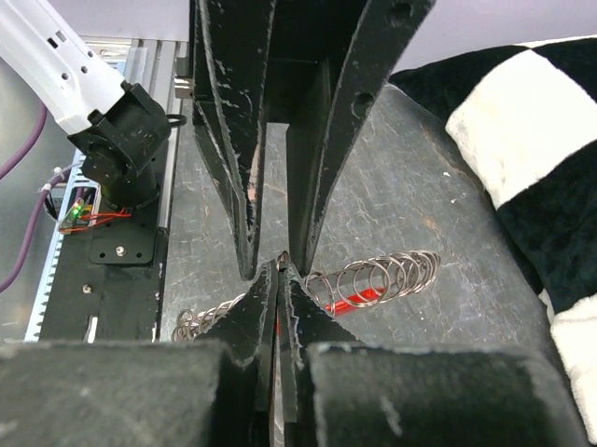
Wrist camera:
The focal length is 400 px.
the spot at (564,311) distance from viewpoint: 17.1 inches.
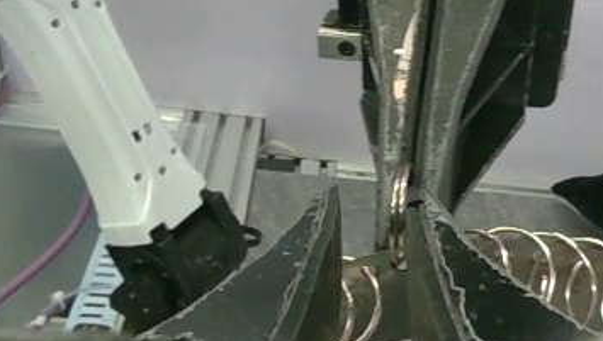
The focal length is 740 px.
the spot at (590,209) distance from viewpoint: 28.1 inches.
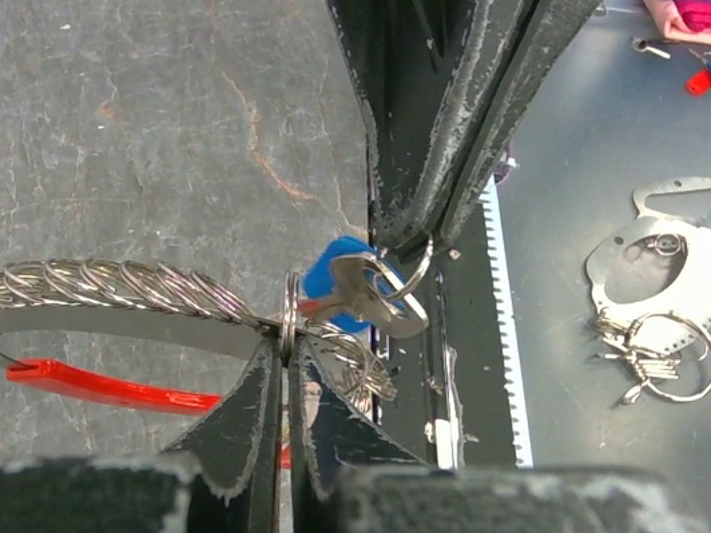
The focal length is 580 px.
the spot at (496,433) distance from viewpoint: 19.1 inches.
